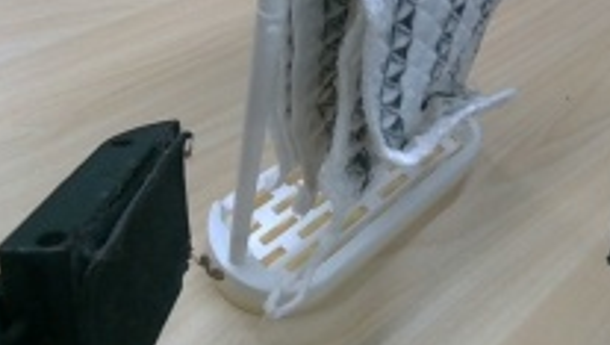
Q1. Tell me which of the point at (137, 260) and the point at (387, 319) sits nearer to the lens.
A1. point at (137, 260)

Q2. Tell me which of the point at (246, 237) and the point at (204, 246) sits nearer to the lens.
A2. point at (246, 237)

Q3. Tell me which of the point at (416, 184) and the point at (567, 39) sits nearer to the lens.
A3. point at (416, 184)

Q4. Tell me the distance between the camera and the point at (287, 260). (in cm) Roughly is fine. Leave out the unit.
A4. 30

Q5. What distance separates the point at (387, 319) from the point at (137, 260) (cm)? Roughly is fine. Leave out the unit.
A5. 23

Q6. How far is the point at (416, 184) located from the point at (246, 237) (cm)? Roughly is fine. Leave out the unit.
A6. 10

